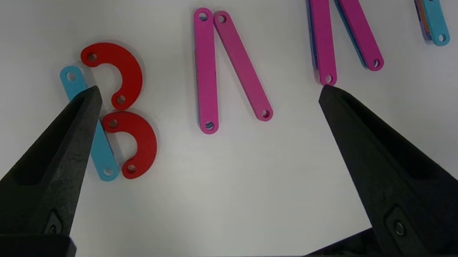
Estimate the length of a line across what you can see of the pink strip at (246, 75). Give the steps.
Physical size ~ 12.9 cm
Edges: (218, 12), (267, 120)
Apparent size = sqrt((267 - 218)**2 + (120 - 12)**2) = 119 px
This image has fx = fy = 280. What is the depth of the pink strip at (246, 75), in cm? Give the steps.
Distance from the camera = focal length * physical size / apparent size = 280 * 12.9 / 119 = 30.4 cm
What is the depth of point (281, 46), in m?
0.32
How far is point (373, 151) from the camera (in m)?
0.09
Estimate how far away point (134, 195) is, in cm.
29.9
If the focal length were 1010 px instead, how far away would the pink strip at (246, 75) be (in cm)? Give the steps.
Distance from the camera = focal length * physical size / apparent size = 1010 * 12.9 / 119 = 109.5 cm
